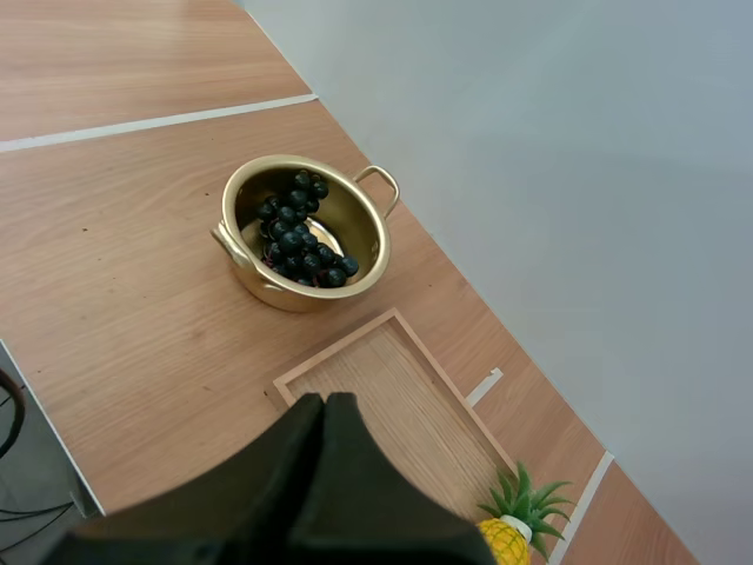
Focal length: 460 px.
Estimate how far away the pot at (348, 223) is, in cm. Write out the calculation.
Real size ≈ 15.8 cm
Edges: (293, 311), (312, 160)
Apparent size = √((312 − 293)² + (311 − 160)²) = 152 px
Distance = focal length × real size / apparent size = 460 × 15.8 / 152 = 47.8 cm
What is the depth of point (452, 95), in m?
0.510
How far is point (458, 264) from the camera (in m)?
0.596
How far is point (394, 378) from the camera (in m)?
0.458
